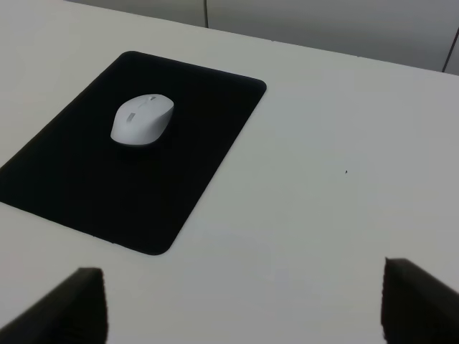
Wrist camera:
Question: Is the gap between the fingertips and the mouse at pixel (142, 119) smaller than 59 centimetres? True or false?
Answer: true

